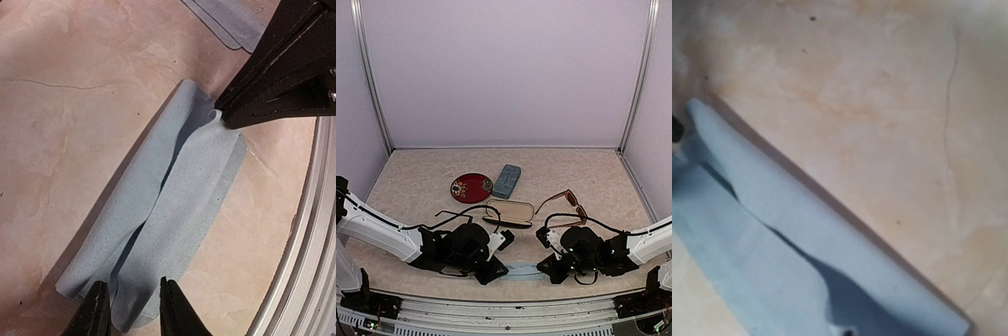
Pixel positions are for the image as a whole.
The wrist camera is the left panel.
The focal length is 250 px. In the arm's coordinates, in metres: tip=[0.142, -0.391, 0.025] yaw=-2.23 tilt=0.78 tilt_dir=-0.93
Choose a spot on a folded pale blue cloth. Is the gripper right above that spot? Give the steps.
Folded pale blue cloth: at (166, 209)
Where the gripper would land: (126, 284)
Offset right in the picture ≈ 0.021 m
Offset up in the picture ≈ 0.035 m
Picture right, in the arm's axes = (cos(yaw), sin(yaw)) = (cos(-2.23), sin(-2.23)) = (-0.612, -0.790)
Picture up, in the arm's axes = (-sin(yaw), cos(yaw)) = (0.790, -0.612)
Move = offset right × picture right + offset up × picture up = 0.021 × (-0.612, -0.790) + 0.035 × (0.790, -0.612) = (0.015, -0.038) m
Target = tip + move = (0.142, -0.391) + (0.015, -0.038) = (0.157, -0.429) m
Distance to move = √(0.015² + (-0.038)²) = 0.041 m
Lined up (within 0.02 m)? 0.041 ≥ 0.02, so no
